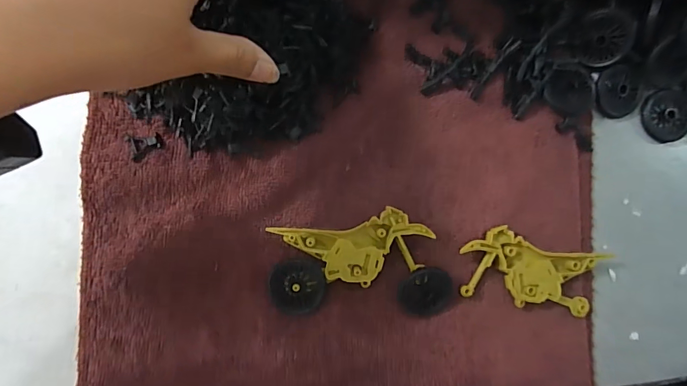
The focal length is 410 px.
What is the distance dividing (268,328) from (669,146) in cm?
32.6

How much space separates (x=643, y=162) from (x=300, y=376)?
295mm

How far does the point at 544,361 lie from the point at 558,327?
2.6cm

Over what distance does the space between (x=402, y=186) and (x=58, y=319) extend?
0.805 feet

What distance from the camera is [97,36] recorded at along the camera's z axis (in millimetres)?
146

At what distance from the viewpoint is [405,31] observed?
0.946ft

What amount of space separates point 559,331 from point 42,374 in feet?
1.150

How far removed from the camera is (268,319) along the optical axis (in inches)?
10.84

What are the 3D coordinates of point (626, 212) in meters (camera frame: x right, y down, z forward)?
(0.211, 0.015, 0.301)

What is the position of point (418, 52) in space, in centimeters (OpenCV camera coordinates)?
(5.3, -9.9, 28.9)

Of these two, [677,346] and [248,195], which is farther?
[677,346]

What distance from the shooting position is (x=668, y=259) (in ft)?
0.982

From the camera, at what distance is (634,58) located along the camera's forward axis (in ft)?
0.953

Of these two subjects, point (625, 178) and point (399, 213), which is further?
point (625, 178)

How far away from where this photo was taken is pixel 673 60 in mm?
289

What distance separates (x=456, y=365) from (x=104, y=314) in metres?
0.238

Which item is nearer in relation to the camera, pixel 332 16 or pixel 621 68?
pixel 332 16

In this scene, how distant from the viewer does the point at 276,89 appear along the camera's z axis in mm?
267

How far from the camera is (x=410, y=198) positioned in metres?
0.287

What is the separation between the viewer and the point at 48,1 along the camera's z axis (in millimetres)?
131

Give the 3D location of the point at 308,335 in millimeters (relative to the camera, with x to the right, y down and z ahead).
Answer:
(-23, 98, 277)
